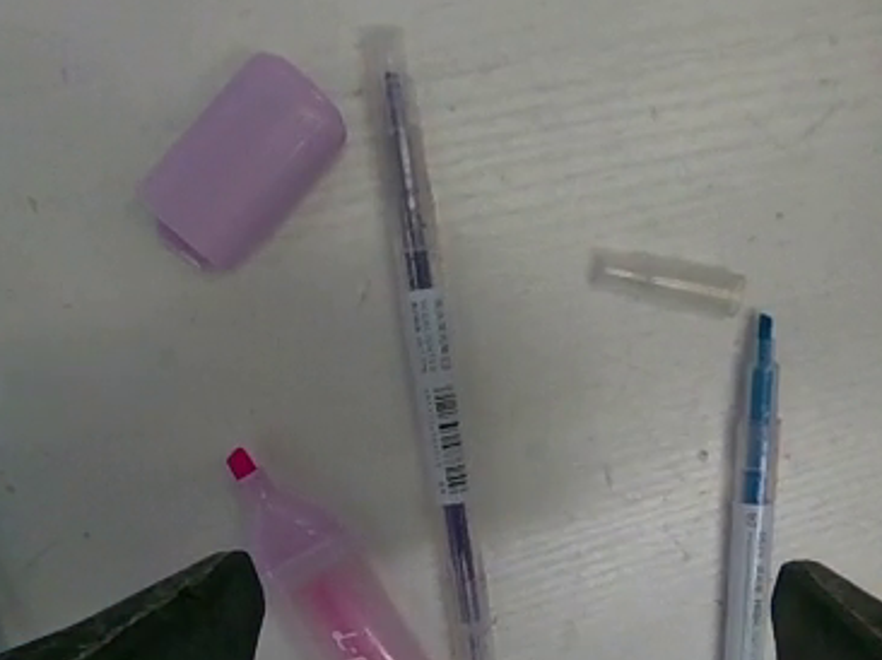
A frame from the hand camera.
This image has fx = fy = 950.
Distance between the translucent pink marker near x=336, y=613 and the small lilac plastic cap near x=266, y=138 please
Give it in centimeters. Approximately 10.1 cm
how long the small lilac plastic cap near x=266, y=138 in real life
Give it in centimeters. Approximately 4.2 cm
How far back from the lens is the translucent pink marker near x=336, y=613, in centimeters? Approximately 21.1 cm
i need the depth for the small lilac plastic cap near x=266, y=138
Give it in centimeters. Approximately 18.5 cm
